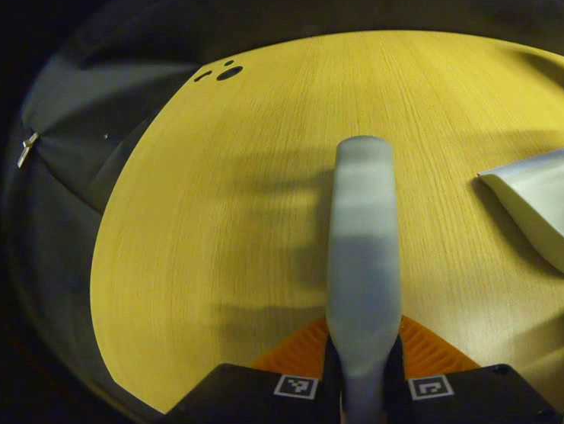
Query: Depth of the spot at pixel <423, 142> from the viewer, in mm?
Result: 177 millimetres.
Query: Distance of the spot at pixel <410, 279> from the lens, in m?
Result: 0.139 metres from the camera.
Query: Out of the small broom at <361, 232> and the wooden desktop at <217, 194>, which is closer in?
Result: The small broom is nearer.
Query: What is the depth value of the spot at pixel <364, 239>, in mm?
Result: That's 111 millimetres.
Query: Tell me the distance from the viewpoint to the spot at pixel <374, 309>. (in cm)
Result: Approximately 9.5 centimetres.
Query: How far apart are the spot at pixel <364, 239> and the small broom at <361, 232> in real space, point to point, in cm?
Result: Close to 0.4 centimetres.
